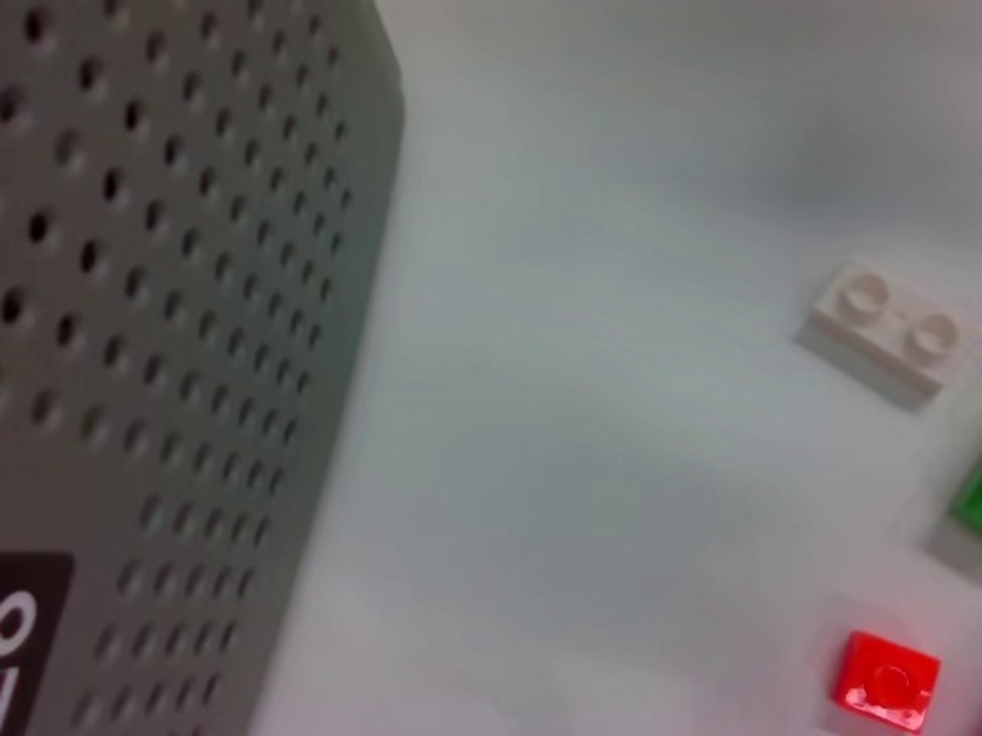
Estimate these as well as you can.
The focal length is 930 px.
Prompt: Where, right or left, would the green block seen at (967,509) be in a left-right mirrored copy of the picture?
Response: Left.

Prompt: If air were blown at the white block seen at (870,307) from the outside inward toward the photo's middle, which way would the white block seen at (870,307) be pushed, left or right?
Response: Left.

